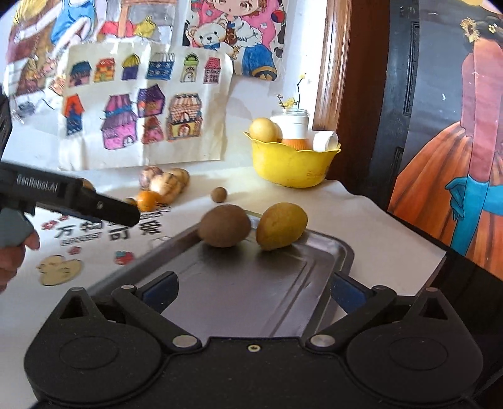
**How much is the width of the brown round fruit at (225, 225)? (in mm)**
63 millimetres

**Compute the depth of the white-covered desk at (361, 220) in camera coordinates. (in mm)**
402 millimetres

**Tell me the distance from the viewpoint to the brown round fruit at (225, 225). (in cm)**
27.5 centimetres

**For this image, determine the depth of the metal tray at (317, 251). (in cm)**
29.6 centimetres

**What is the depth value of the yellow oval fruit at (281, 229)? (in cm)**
27.2 centimetres

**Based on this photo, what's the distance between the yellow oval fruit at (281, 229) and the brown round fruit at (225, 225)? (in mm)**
65 millimetres

